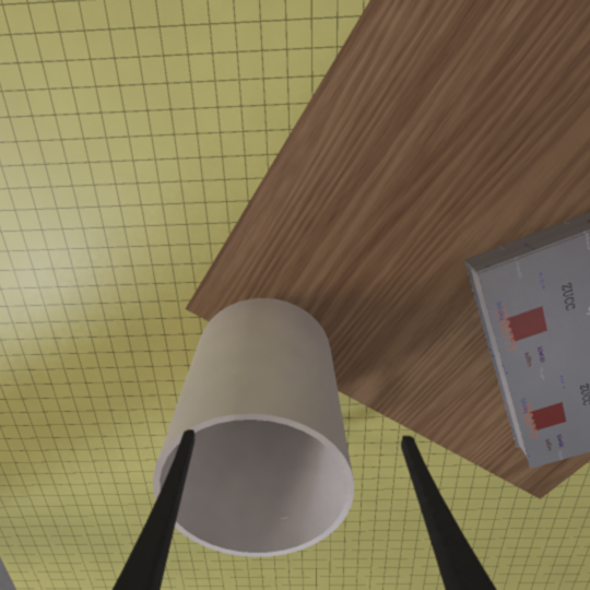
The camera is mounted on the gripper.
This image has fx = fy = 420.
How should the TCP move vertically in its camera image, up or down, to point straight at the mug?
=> down
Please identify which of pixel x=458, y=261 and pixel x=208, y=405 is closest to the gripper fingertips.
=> pixel x=208, y=405
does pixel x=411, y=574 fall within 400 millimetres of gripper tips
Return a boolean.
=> true
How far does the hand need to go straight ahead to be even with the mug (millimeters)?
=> 69 millimetres
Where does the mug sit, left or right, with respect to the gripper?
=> left
